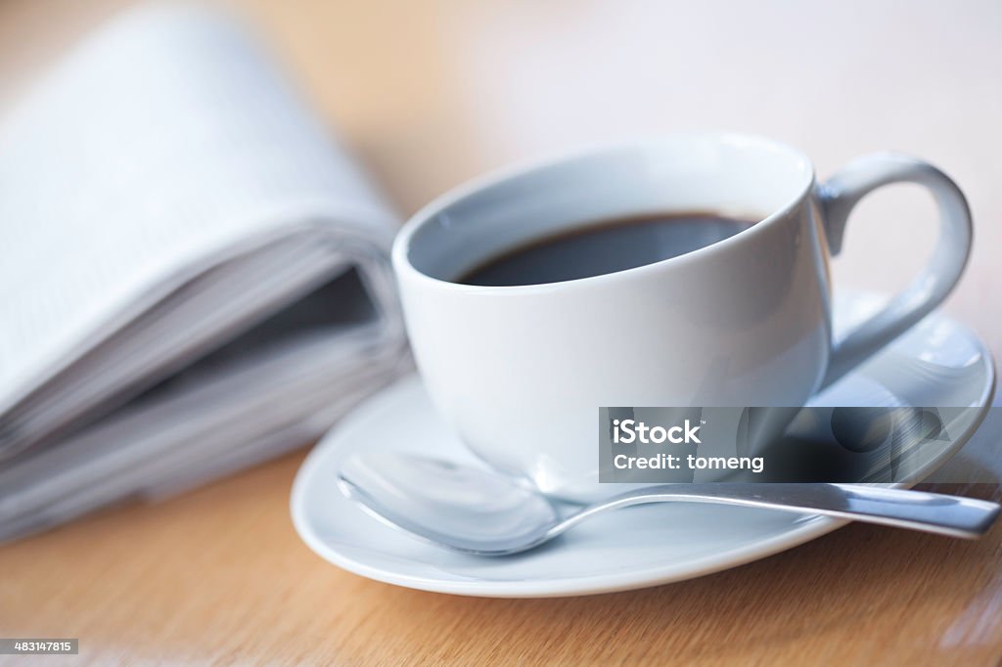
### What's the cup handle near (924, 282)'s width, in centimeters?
approx. 2.8 cm

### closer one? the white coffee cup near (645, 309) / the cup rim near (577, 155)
the white coffee cup

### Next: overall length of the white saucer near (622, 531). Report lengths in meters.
approx. 0.131 m

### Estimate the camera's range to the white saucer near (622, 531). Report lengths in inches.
approx. 12.0 in

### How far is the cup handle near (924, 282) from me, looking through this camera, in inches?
approx. 12.6 in

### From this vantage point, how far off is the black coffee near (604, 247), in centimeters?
approx. 35.7 cm

